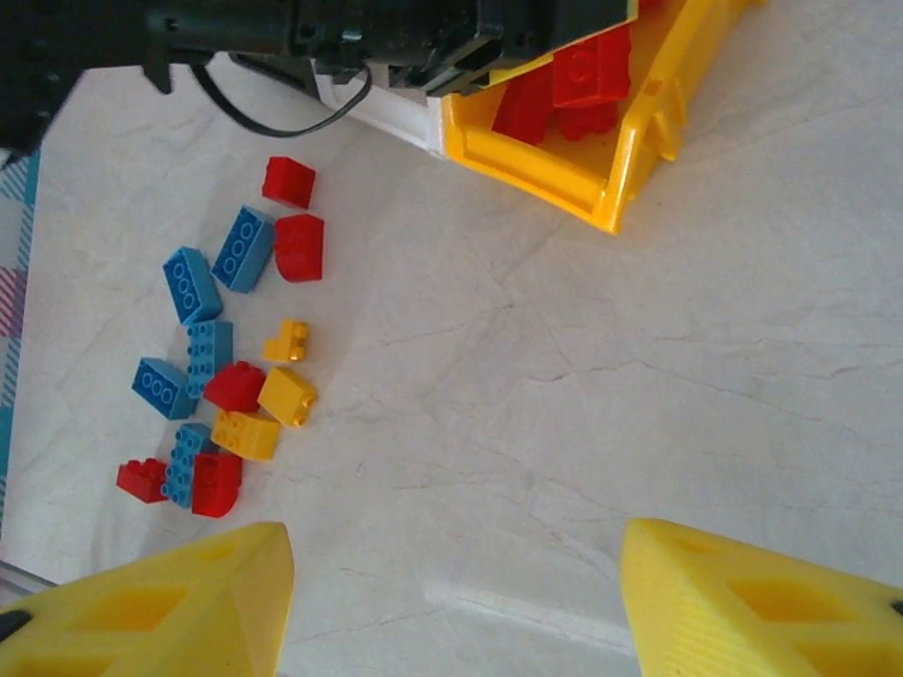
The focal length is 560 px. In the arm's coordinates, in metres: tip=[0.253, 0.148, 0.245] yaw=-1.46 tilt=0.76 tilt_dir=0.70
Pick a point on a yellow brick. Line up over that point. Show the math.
Yellow brick: at (287, 395)
Where the gripper would land: (656, 460)
Gap right in the image: about -0.256 m
Gap up in the image: about 0.045 m
Image right, in the arm's axes = (cos(yaw), sin(yaw)) = (cos(-1.46), sin(-1.46)) = (0.111, -0.994)
Image up, in the arm's axes = (-sin(yaw), cos(yaw)) = (0.994, 0.111)
Move = gap right * image right + gap up * image up = -0.256 * (0.111, -0.994) + 0.045 * (0.994, 0.111) = (0.016, 0.259) m
Goal = tip + move = (0.253, 0.148) + (0.016, 0.259) = (0.269, 0.407) m
Distance to move = sqrt(0.016^2 + 0.259^2) = 0.259 m
Lined up before moving (within 0.02 m)? 0.259 >= 0.02, so no
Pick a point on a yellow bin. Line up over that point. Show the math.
Yellow bin: at (587, 177)
Where the gripper would land: (656, 460)
Gap right in the image: about -0.016 m
Gap up in the image: about 0.146 m
Image right, in the arm's axes = (cos(yaw), sin(yaw)) = (cos(-1.46), sin(-1.46)) = (0.111, -0.994)
Image up, in the arm's axes = (-sin(yaw), cos(yaw)) = (0.994, 0.111)
Move = gap right * image right + gap up * image up = -0.016 * (0.111, -0.994) + 0.146 * (0.994, 0.111) = (0.143, 0.032) m
Goal = tip + move = (0.253, 0.148) + (0.143, 0.032) = (0.396, 0.180) m
Distance to move = sqrt(0.143^2 + 0.032^2) = 0.147 m
Lined up before moving (within 0.02 m)? 0.147 >= 0.02, so no
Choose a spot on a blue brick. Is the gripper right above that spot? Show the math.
Blue brick: at (246, 250)
Where the gripper would land: (656, 460)
Gap right in the image: about -0.295 m
Gap up in the image: about 0.161 m
Image right, in the arm's axes = (cos(yaw), sin(yaw)) = (cos(-1.46), sin(-1.46)) = (0.111, -0.994)
Image up, in the arm's axes = (-sin(yaw), cos(yaw)) = (0.994, 0.111)
Move = gap right * image right + gap up * image up = -0.295 * (0.111, -0.994) + 0.161 * (0.994, 0.111) = (0.127, 0.311) m
Goal = tip + move = (0.253, 0.148) + (0.127, 0.311) = (0.380, 0.459) m
Distance to move = sqrt(0.127^2 + 0.311^2) = 0.336 m
Lined up (within 0.02 m)? 0.336 >= 0.02, so no
